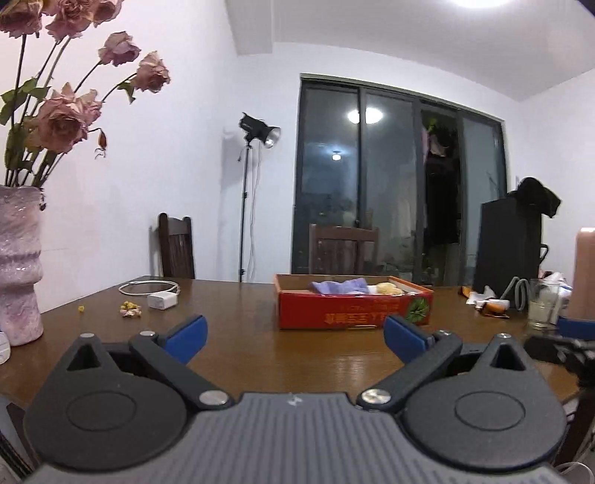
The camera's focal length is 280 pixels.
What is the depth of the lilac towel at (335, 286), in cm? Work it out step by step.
Real span: about 13.7 cm
Edge pixels: (312, 286), (367, 286)
Span in pixels = 367 - 312 = 55 px
Depth = focal length * real span / span in pixels = 280 * 13.7 / 55 = 69.7 cm
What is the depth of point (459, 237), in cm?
249.5
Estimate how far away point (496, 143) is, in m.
2.379
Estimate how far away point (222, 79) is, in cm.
177.7
